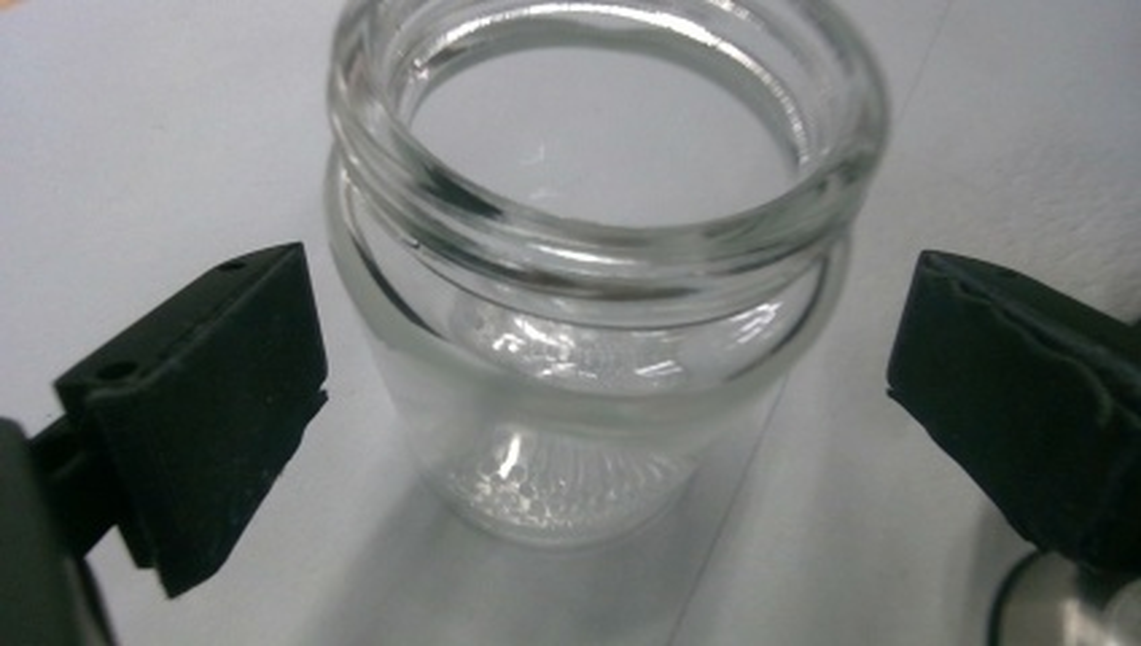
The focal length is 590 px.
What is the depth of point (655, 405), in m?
0.151
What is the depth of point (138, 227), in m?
0.169
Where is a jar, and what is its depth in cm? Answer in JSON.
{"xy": [663, 335], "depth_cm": 16.3}
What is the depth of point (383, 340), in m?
0.151
